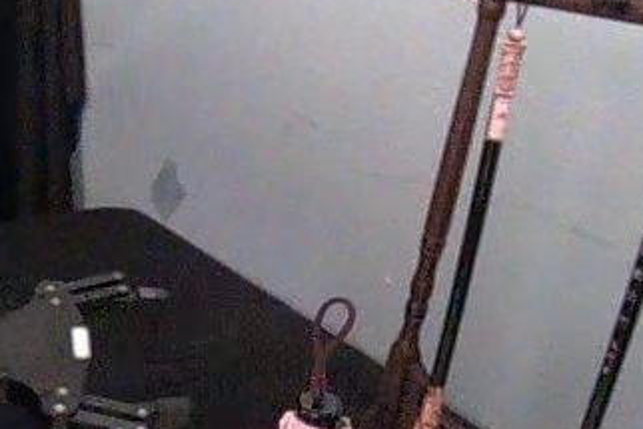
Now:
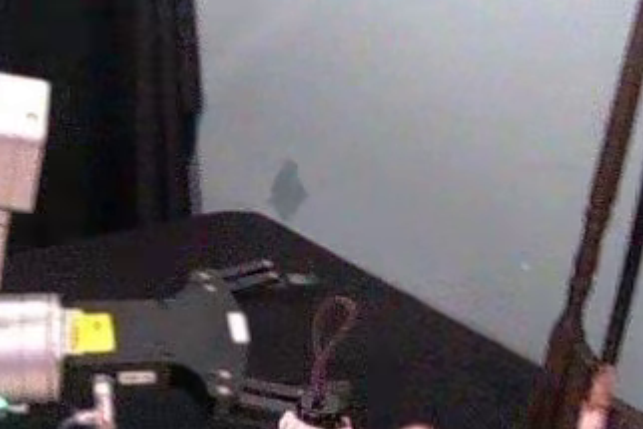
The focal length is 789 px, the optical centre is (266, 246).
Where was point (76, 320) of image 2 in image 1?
out of view
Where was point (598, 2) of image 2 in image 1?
[456, 29]
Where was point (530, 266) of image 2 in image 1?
[390, 278]
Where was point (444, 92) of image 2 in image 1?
[316, 104]
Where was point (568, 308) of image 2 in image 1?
[405, 329]
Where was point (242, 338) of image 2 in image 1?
[84, 353]
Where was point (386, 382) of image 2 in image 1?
[246, 389]
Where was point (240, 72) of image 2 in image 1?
[124, 68]
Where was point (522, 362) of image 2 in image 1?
[380, 370]
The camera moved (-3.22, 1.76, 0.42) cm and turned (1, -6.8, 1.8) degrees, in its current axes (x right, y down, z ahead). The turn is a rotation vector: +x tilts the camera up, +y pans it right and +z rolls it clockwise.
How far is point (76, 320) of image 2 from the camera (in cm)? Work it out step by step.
Same point in image 1: out of view, so can't triangulate
Estimated depth ~ 41.7 cm
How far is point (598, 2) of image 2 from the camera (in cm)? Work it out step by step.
Same point in image 1: (456, 29)
Lens distortion: small
Without the rotation = (456, 29) rotated by (-1, 6.8, -1.8) degrees = (550, 29)
Disparity in x = 550 - 598 = -48 px
Pixels from centre = 550 - 266 = 284 px
Depth = (focal length * move right - pixels from centre * move ahead) / disparity = (789 * (-3.22) - 284 * 0.42) / (-48) = (-2540.58 - 119.28) / (-48) = -2659.86 / (-48) = 55.4 cm
